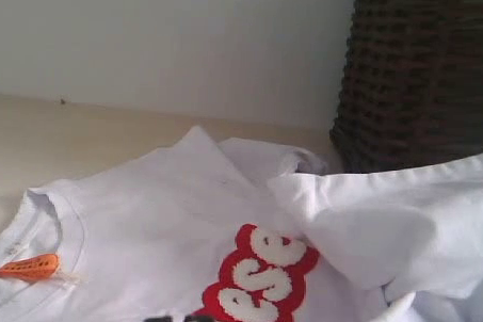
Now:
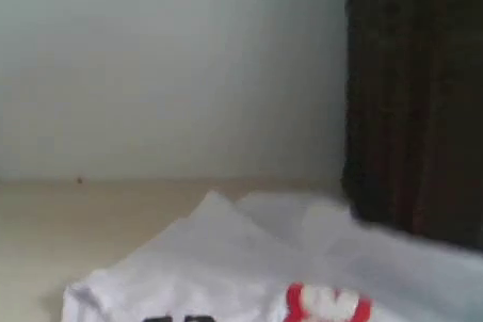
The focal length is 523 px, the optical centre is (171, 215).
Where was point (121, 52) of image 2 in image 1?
out of view
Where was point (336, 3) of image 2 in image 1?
out of view
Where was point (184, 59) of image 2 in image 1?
out of view
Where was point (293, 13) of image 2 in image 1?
out of view
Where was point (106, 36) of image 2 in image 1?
out of view
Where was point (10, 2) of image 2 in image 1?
out of view
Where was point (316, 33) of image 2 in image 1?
out of view
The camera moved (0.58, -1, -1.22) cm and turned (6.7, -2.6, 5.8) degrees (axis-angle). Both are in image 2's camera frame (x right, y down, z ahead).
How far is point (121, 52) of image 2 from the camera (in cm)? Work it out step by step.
In image 1: out of view, so can't triangulate
Estimated depth ≈ 59.6 cm
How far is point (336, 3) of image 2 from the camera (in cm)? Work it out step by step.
In image 1: out of view, so can't triangulate
Estimated depth ≈ 53.7 cm
